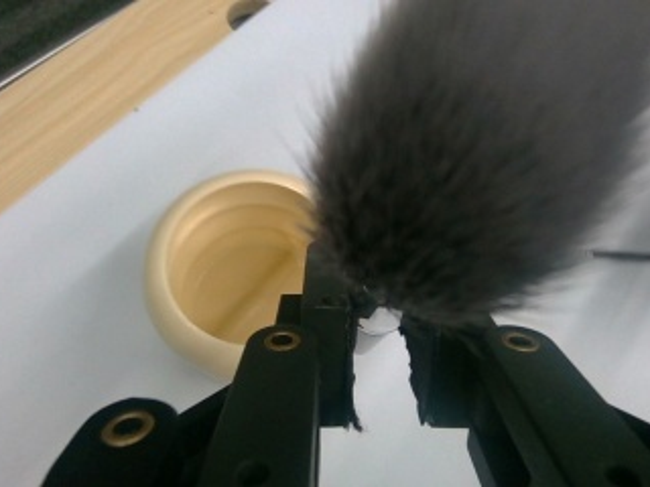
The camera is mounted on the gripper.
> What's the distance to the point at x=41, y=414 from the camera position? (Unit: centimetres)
It's roughly 25.2cm from the lens.
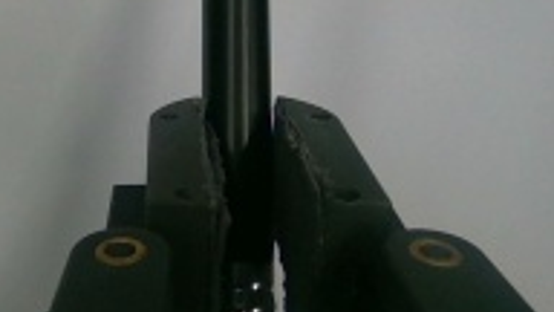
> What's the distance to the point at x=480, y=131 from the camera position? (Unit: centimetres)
It's roughly 19.3cm from the lens.
